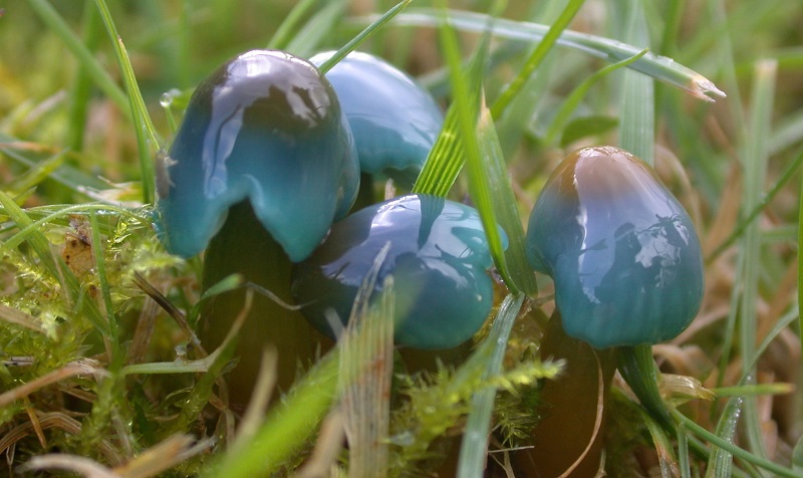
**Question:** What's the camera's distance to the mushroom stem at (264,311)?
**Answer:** 0.110 metres

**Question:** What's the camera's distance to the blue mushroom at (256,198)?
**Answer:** 0.100 metres

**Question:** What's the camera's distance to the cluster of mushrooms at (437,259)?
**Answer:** 0.103 metres

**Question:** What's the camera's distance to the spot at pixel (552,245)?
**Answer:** 0.106 metres

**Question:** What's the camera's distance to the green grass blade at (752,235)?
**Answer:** 0.141 metres

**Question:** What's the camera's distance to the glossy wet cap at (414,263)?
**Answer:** 0.103 metres

